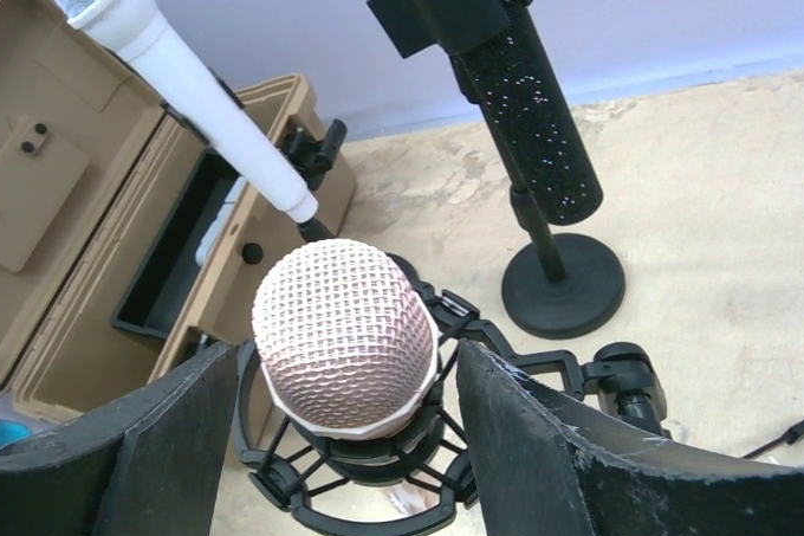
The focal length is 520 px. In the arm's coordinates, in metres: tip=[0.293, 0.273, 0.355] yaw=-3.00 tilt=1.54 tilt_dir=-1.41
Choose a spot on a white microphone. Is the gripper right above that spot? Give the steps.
White microphone: at (347, 331)
Spot straight below the gripper: (341, 381)
Offset right in the picture ≈ 0.019 m
Offset up in the picture ≈ -0.008 m (measured parallel to the ground, though from here the point appears above the landing spot)
Picture right, in the arm's axes = (cos(yaw), sin(yaw)) = (cos(-3.00), sin(-3.00)) = (-0.990, -0.141)
Picture up, in the arm's axes = (-sin(yaw), cos(yaw)) = (0.141, -0.990)
Move = offset right · picture right + offset up · picture up = 0.019 · (-0.990, -0.141) + (-0.008) · (0.141, -0.990) = (-0.020, 0.005) m
New position = tip + move = (0.293, 0.273) + (-0.020, 0.005) = (0.273, 0.278) m
Length of the move = √((-0.020)² + 0.005²) = 0.021 m
Lined up (within 0.02 m)? 0.021 ≥ 0.02, so no
